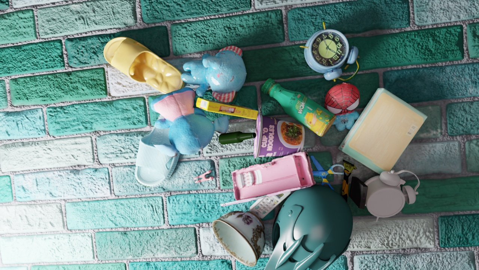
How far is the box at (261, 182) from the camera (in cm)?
88.7
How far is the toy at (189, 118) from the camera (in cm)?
93.5
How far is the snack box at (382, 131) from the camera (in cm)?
90.8
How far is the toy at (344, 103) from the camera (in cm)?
92.0
